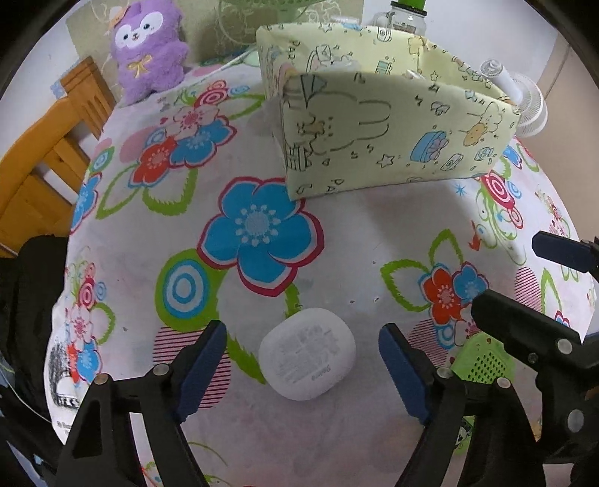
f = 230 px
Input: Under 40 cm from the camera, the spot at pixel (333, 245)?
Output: yes
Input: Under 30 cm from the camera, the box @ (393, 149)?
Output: yes
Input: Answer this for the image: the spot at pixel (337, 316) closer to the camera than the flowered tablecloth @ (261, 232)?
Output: yes
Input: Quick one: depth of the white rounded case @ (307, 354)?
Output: 11.2 cm
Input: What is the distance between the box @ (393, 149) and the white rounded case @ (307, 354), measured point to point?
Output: 13.2 cm
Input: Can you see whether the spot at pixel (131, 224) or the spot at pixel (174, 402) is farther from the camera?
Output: the spot at pixel (131, 224)
